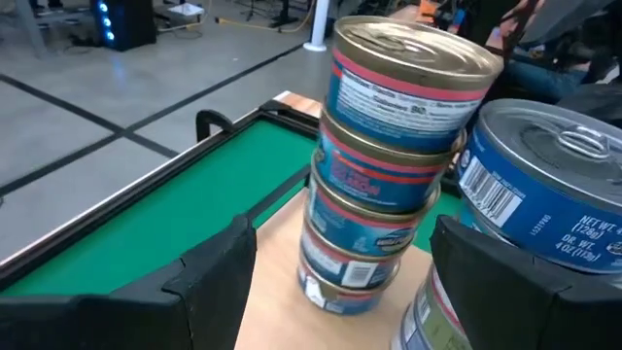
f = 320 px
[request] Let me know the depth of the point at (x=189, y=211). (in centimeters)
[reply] 53 centimeters
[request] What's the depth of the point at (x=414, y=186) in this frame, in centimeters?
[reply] 17 centimeters
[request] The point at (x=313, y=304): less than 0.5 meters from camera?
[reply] Yes
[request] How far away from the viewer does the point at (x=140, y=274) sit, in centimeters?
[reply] 43 centimeters
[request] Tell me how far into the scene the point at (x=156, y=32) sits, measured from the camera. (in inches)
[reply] 143 inches
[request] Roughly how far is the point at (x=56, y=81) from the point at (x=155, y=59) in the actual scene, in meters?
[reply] 0.87 meters
